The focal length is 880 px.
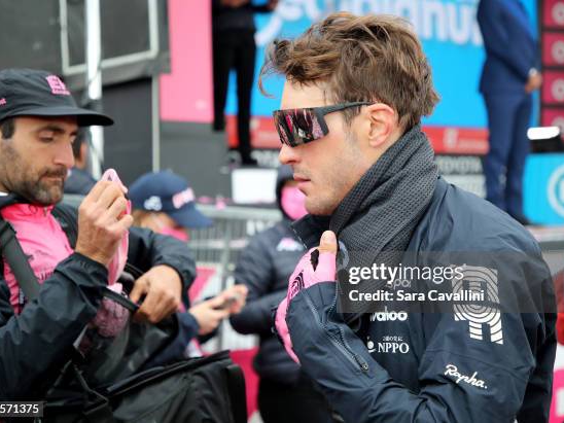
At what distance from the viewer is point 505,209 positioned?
29.9 feet

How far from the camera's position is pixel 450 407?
6.08 feet

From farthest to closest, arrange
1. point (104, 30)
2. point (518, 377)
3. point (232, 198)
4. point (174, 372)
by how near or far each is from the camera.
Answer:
point (232, 198), point (104, 30), point (174, 372), point (518, 377)

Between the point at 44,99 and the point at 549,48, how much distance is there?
9624 mm

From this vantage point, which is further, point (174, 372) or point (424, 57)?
point (174, 372)

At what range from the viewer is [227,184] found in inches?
290

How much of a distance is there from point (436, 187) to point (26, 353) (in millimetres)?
1146

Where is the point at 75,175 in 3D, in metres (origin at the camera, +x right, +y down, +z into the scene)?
(-1.12, -0.20, 4.77)

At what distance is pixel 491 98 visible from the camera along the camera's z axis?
8.83 meters

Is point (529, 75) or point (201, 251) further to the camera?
point (529, 75)

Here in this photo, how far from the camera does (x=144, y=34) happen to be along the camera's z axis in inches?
216

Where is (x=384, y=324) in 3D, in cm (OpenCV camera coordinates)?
(24, 26, 203)

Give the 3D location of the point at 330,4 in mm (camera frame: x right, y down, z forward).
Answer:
(514, -2175, 9259)

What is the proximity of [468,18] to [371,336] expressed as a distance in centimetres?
877

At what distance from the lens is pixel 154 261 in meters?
3.16

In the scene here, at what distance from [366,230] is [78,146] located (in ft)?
11.0

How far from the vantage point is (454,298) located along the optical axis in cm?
194

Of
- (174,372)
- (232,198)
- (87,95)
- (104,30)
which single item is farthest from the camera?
(232,198)

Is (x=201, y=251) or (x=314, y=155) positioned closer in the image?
(x=314, y=155)

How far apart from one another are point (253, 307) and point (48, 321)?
89.5 inches

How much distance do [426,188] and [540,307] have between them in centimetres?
39

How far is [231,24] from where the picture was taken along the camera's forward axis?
310 inches

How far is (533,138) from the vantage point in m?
10.5
